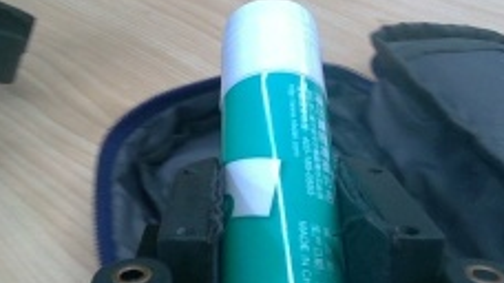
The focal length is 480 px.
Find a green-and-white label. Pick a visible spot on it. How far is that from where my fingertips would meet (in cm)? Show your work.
Where the fingertips would meet: at (276, 197), depth ≈ 11.2 cm
Green-and-white label: at (281, 275), depth ≈ 8.2 cm
Forward = object depth − fingertip depth = 8.2 − 11.2 = -3.0 cm
Right of the fingertips ≈ -0.1 cm
Down from the fingertips ≈ 1.2 cm
Distance = √(forward² + right² + down²) = √((-3.0)² + (-0.1)² + 1.2²) = 3.2 cm
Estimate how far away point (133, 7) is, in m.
0.355
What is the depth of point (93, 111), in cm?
28.0
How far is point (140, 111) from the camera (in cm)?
21.0
